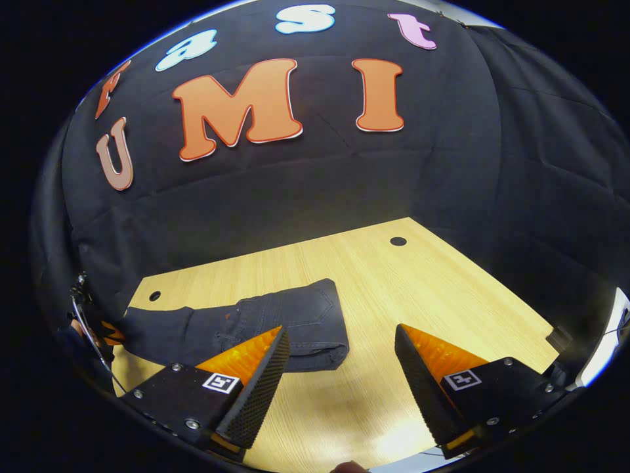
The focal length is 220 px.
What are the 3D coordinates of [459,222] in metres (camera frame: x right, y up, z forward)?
(0.645, 0.078, 0.788)

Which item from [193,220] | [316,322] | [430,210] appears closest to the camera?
[316,322]

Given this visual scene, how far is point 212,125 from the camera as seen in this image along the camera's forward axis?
46.6 cm

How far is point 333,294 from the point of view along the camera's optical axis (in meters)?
0.450

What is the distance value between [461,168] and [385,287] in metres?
0.646

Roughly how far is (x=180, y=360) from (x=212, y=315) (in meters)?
0.172

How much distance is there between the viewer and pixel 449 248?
58.3 cm

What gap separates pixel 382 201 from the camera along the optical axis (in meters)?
0.732

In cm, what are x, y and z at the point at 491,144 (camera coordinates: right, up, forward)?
(75.5, 47.7, 59.2)

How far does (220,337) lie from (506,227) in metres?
1.231

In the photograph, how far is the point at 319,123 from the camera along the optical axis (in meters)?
0.527

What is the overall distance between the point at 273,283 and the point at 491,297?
603mm

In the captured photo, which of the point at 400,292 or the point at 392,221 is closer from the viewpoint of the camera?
the point at 400,292

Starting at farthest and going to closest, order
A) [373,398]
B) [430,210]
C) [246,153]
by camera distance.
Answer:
[430,210] → [246,153] → [373,398]

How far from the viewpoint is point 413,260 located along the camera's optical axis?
571 millimetres

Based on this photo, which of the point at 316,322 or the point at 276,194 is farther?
the point at 276,194

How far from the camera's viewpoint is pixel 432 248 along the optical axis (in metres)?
0.601

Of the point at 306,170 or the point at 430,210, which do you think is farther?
the point at 430,210

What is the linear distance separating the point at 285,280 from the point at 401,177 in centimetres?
55.6

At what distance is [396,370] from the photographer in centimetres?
28.7

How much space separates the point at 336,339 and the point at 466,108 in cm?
96.1

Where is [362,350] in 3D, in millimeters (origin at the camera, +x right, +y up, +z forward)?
(87, -251, 345)

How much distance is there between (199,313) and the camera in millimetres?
471
